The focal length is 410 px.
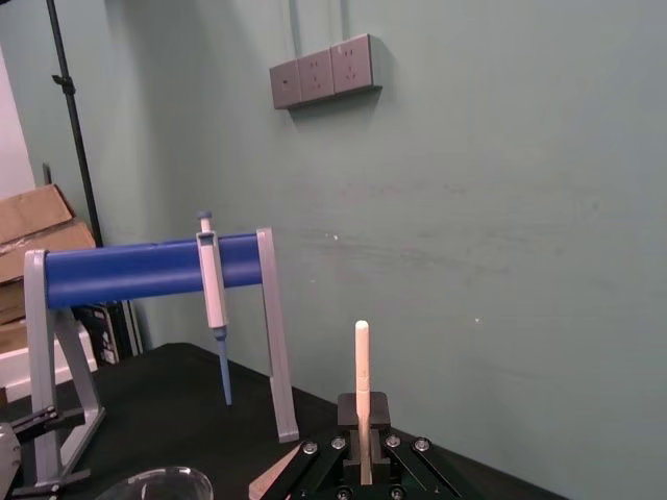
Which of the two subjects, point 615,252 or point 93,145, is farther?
point 93,145

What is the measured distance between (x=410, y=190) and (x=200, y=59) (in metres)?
0.71

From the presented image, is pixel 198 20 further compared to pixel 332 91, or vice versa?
pixel 198 20

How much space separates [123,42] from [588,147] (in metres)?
1.40

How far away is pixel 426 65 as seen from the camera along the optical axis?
70.1 cm

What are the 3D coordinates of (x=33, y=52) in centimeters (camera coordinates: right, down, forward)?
(-139.1, -93.6, 186.5)

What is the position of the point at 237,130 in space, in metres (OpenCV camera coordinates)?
(-0.258, -0.323, 1.051)

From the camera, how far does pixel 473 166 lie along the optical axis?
686mm

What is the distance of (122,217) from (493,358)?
1469 mm

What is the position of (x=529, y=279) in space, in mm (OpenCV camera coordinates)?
(314, 38, 667)

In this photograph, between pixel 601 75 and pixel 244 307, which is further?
pixel 244 307

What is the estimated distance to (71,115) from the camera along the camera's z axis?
1.01m

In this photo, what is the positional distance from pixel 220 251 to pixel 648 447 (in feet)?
2.24

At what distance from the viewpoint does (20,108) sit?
215.0cm

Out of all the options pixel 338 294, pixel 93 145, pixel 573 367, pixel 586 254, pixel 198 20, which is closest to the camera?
pixel 586 254

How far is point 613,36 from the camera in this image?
0.54 metres

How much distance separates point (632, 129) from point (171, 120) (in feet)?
3.81

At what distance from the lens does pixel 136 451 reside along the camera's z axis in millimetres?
539

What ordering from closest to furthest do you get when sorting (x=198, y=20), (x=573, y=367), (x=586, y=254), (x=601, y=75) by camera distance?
1. (x=601, y=75)
2. (x=586, y=254)
3. (x=573, y=367)
4. (x=198, y=20)

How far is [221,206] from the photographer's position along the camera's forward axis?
1166mm

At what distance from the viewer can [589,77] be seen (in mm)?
560

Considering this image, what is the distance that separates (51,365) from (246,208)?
0.67 meters

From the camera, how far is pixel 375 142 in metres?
0.80
